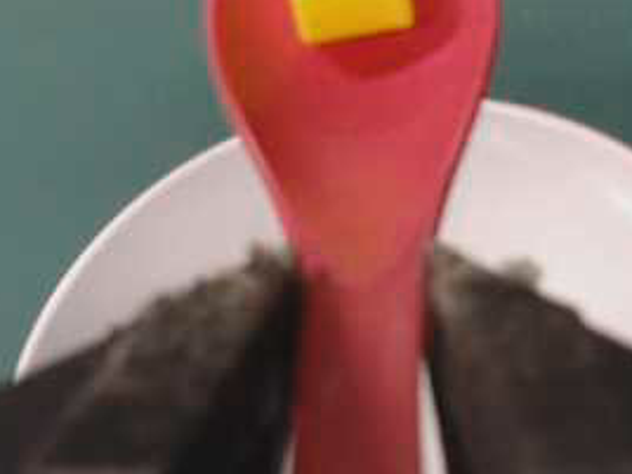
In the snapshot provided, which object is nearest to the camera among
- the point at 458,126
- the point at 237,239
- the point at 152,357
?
the point at 152,357

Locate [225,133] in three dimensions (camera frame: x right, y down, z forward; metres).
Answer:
(-0.024, -0.028, 0.416)

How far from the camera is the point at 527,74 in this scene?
0.41m

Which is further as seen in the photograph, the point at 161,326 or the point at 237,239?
the point at 237,239

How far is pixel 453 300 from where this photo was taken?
5.49 inches

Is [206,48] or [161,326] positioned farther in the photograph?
[206,48]

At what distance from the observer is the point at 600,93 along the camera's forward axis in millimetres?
406

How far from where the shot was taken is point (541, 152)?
32.9cm

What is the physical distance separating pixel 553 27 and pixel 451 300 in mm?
293

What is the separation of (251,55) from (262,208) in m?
0.15

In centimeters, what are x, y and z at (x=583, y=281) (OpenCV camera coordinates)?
(5.9, 1.0, 33.4)

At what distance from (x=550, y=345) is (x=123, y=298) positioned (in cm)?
21.2

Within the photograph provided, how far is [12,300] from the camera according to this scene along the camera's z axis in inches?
15.51

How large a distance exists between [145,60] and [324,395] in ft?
0.99

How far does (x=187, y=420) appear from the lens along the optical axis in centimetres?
10.4

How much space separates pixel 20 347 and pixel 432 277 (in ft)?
0.83

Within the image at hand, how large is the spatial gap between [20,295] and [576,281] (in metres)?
0.14

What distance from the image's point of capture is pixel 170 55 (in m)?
0.43

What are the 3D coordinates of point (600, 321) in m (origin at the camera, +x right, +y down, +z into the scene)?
(0.062, 0.019, 0.333)

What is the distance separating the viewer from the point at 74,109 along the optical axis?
0.43 metres

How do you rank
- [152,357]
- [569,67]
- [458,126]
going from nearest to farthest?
[152,357] < [458,126] < [569,67]

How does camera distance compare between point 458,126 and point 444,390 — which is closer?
point 444,390

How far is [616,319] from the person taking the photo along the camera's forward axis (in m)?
0.33
